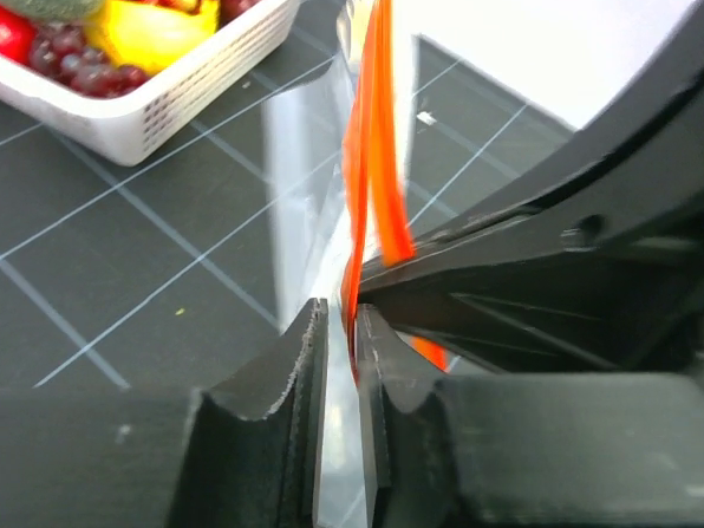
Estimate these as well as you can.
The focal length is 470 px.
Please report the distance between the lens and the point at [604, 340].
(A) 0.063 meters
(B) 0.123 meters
B
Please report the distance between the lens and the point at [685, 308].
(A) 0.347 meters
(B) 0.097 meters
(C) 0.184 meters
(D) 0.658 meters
B
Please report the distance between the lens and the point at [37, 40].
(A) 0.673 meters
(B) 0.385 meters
B
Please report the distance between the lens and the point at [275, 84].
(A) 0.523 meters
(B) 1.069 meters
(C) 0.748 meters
A
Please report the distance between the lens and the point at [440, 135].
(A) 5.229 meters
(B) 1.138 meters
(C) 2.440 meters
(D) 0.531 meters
D
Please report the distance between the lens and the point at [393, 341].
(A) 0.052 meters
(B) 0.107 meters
B
